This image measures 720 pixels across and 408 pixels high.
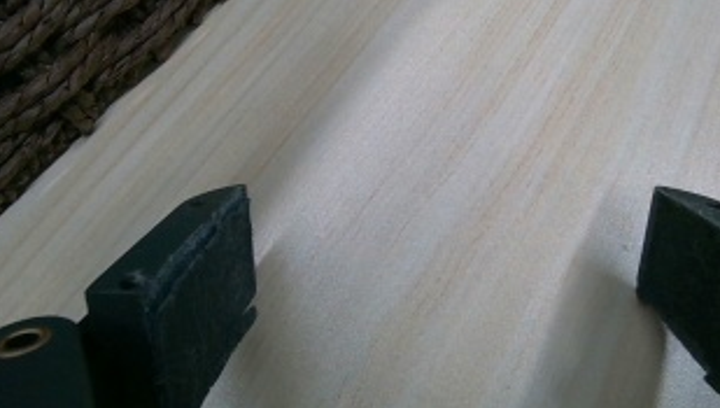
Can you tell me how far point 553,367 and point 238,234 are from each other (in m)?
0.063

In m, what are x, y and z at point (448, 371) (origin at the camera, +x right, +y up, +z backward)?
(0.017, -0.032, -0.097)

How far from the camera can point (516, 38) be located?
0.431ft

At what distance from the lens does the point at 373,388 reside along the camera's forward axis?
96 mm

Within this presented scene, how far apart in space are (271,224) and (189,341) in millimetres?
45

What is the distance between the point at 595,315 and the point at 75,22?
123 millimetres

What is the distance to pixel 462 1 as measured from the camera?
13.9 centimetres

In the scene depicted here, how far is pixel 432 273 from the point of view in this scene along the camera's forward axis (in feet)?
0.345

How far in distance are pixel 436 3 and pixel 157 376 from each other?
11.7 centimetres

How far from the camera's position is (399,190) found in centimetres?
11.4

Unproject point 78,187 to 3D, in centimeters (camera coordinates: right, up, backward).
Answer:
(-6.3, 0.4, -11.9)

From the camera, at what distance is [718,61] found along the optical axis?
12.3cm

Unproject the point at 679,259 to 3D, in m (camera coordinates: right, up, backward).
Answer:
(0.052, -0.009, -0.078)

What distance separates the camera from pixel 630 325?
0.097 meters

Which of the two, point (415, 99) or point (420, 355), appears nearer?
point (420, 355)

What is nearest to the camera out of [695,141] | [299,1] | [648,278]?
[648,278]

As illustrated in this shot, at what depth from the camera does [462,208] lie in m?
0.111

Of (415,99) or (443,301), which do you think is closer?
(443,301)

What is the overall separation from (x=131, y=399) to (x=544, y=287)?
7.6cm

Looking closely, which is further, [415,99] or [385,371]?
[415,99]

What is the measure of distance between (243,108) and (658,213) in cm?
9.4

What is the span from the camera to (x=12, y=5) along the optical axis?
0.327ft

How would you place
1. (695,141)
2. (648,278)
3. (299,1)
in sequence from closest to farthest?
(648,278), (695,141), (299,1)
